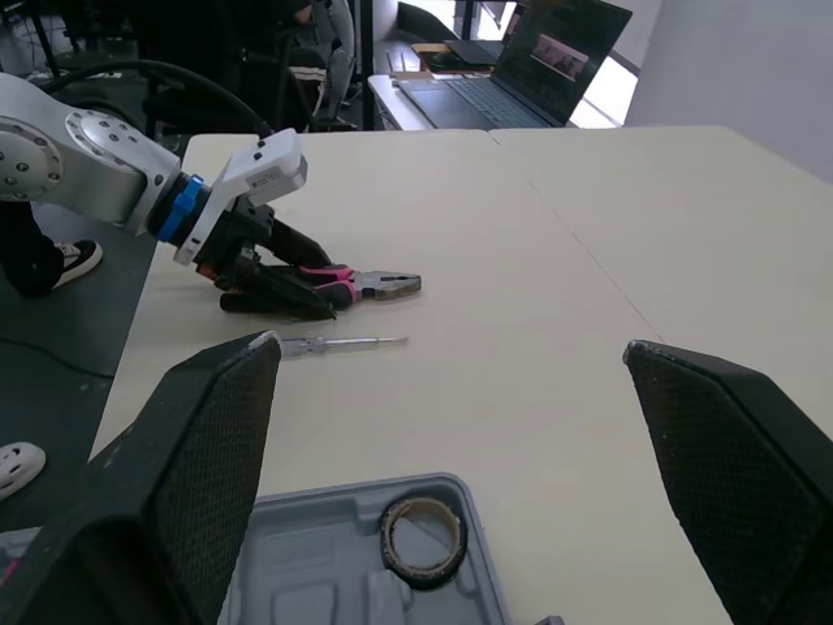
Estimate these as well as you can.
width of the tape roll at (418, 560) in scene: 1.6 in
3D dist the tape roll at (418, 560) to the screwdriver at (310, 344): 6.6 in
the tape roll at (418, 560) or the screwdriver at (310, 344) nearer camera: the tape roll
